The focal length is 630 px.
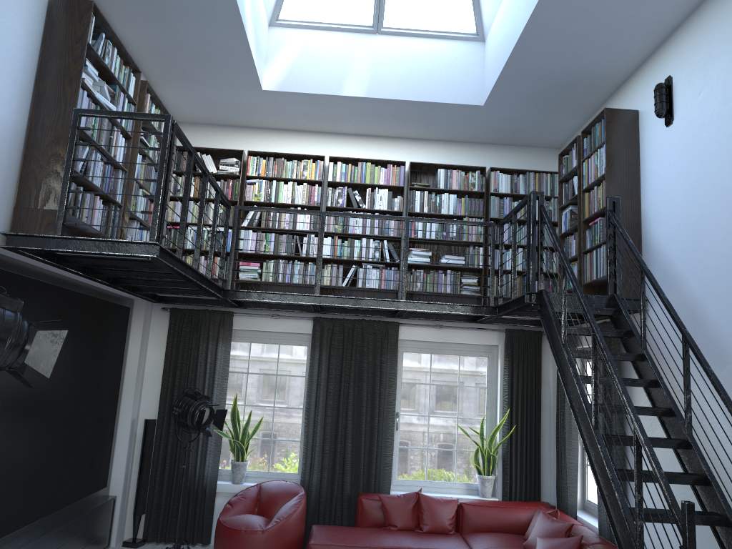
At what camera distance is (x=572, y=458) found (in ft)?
20.2

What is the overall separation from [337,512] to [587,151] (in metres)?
4.34

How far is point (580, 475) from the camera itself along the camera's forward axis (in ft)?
21.0

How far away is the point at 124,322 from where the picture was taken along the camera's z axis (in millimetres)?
6392

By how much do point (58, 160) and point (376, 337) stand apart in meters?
3.80

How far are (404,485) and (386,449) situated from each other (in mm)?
516

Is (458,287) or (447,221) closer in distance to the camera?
(447,221)

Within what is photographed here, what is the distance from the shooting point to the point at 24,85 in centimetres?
400

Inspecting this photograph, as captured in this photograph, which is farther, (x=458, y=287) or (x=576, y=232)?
(x=458, y=287)

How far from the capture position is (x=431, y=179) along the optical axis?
7296 mm

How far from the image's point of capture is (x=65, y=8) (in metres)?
4.22

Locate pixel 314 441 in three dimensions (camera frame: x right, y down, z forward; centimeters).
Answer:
(-53, 200, 658)

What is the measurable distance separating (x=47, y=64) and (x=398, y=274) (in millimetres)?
3899

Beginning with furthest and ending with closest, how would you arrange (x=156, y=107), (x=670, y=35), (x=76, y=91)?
(x=156, y=107) → (x=670, y=35) → (x=76, y=91)

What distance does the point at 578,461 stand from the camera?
253 inches

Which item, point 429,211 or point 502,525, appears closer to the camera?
point 502,525

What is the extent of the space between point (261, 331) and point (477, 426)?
260cm

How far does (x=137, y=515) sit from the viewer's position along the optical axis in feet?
20.6

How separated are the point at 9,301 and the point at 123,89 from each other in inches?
108

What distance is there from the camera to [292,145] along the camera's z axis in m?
7.33

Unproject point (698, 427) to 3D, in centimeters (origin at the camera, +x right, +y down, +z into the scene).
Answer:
(219, 118, 419)

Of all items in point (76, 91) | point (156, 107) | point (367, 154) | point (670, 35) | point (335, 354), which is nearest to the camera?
point (76, 91)

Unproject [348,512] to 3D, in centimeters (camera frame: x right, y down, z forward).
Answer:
(-18, 270, 648)
